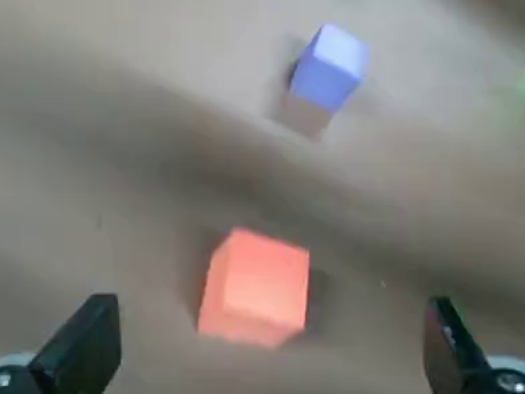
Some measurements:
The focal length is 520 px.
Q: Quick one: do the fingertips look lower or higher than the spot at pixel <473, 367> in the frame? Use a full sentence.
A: The fingertips are higher in the frame.
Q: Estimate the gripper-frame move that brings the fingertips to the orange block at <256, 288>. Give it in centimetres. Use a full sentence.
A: In the end effector's own frame, reaching the orange block at <256, 288> takes a move of 2.8 centimetres left, 8.4 centimetres down and 20.2 centimetres forward.
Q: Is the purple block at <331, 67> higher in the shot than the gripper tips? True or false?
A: True.
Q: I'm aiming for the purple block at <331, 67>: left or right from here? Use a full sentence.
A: Aligning the TCP with the purple block at <331, 67> requires a shift to the right.
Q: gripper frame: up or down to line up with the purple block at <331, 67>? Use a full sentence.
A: In the gripper frame, pointing straight at the purple block at <331, 67> requires the gripper to move up.
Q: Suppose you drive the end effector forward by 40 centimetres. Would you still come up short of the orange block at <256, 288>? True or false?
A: False
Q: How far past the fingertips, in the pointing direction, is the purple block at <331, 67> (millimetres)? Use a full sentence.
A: In the gripper's forward direction, the gap from the tips to the purple block at <331, 67> measures 393 millimetres.
